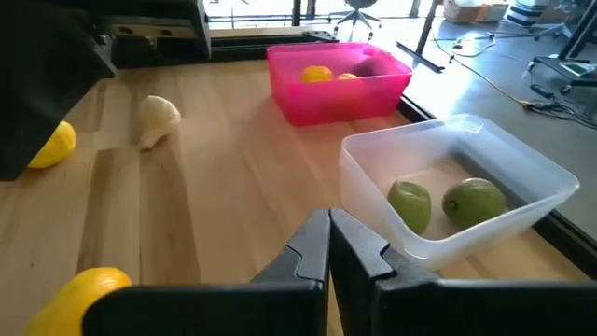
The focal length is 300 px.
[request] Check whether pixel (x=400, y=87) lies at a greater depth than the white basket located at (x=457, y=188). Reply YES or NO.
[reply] YES
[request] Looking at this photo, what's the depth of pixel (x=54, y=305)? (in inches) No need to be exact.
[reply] Approx. 7 inches
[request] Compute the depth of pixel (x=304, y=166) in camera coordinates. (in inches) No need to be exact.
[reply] Approx. 14 inches
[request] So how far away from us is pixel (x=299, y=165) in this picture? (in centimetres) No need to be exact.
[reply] Approx. 35 centimetres
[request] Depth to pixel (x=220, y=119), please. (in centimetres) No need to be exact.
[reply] Approx. 41 centimetres
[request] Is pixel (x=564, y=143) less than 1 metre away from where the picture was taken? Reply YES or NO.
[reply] NO
